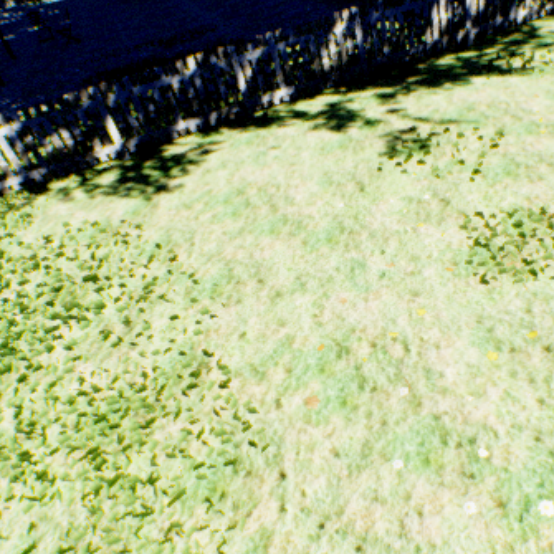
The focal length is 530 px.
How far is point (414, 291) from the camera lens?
524cm

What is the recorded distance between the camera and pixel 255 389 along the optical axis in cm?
478

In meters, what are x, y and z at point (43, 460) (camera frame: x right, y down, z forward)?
(-1.96, 1.60, 4.81)

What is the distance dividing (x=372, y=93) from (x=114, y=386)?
7581 millimetres

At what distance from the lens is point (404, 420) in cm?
401

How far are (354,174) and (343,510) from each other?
17.2 feet

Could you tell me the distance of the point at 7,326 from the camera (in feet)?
22.3

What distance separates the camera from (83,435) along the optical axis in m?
4.92

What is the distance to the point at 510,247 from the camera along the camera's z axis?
5.39 meters

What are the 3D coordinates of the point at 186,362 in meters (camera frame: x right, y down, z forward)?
(-0.84, 0.85, 5.27)

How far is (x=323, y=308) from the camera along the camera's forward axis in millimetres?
5441

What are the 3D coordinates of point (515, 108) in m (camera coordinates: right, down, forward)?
(3.81, -2.68, 8.16)

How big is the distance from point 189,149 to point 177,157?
1.09 ft

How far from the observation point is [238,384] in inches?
193

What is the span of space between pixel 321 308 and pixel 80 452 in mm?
2542

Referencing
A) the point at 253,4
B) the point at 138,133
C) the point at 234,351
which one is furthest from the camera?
the point at 253,4

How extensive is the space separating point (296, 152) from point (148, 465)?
19.3 ft

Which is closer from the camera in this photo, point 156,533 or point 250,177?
point 156,533

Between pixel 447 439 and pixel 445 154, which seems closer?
pixel 447 439

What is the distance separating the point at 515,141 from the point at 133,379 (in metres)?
5.92

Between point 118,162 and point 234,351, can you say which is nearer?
point 234,351

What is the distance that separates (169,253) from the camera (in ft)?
23.8

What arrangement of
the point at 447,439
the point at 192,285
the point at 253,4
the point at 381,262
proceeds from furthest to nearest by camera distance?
the point at 253,4, the point at 192,285, the point at 381,262, the point at 447,439
